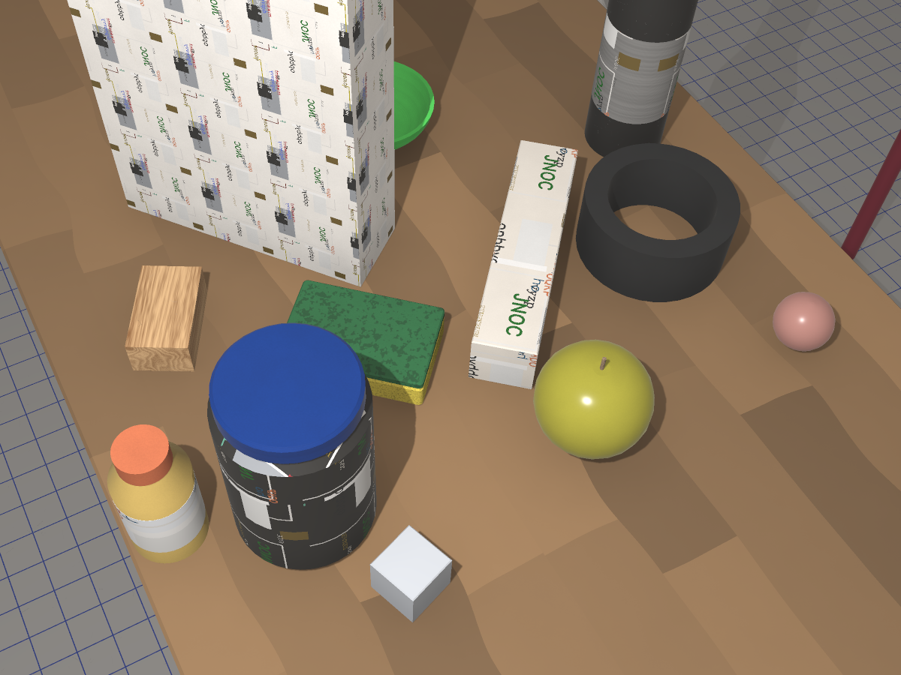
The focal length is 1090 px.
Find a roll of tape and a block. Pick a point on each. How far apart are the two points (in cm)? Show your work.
Roll of tape: pixel (668, 190), depth ~ 79.7 cm
Block: pixel (167, 319), depth ~ 70.4 cm
Gap across the image ~ 35.5 cm
Depth gap = 79.7 - 70.4 = 9.3 cm
Total distance = sqrt(gap across the image**2 + depth gap**2) = sqrt(35.5**2 + 9.3**2) = 36.7 cm
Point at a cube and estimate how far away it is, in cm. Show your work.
Position in the image: (411, 573)
Edges: (386, 600), (434, 545)
Apparent size = sqrt((434 - 386)**2 + (600 - 545)**2) = 73 px
Real size ~ 4.2 cm
Distance from the camera = focal length * real size / apparent size = 1090 * 4.2 / 73 = 62.7 cm
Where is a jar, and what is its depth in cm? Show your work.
Position in the image: (295, 443)
Edges: (215, 449), (373, 443)
Apparent size = sqrt((373 - 215)**2 + (449 - 443)**2) = 158 px
Real size ~ 8.1 cm
Distance from the camera = focal length * real size / apparent size = 1090 * 8.1 / 158 = 55.9 cm
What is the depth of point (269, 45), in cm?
61.1
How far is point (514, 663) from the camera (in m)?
0.607
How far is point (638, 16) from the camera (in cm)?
73.3
